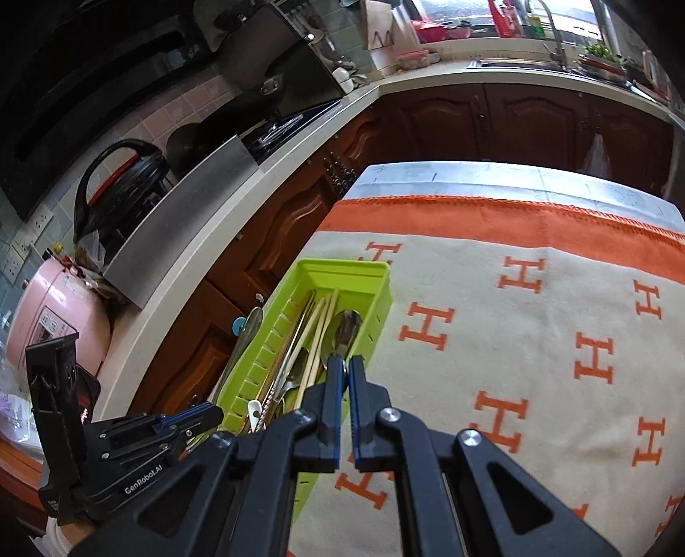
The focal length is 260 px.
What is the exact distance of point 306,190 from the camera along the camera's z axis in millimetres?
542

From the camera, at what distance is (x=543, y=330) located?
0.610 ft

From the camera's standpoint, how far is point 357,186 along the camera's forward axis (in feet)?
1.506

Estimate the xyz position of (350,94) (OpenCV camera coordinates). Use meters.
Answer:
(0.025, -0.683, 0.700)

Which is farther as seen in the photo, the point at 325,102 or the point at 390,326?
the point at 325,102

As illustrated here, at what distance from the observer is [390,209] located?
0.371m

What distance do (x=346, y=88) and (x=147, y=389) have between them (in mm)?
998

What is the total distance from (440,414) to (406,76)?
3.243ft

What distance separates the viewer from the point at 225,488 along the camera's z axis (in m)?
0.054

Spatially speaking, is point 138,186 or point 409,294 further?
point 138,186

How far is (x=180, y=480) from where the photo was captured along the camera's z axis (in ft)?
0.159

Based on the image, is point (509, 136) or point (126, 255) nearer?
point (126, 255)

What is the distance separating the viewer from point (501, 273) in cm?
23.8

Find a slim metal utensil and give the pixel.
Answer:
(248, 334)

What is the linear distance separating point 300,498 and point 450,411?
148 mm

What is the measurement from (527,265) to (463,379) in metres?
0.143

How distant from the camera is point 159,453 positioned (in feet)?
0.364

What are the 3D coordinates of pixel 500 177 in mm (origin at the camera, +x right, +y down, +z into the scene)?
(247, -186, 328)

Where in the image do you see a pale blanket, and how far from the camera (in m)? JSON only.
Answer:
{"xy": [535, 343], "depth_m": 0.184}
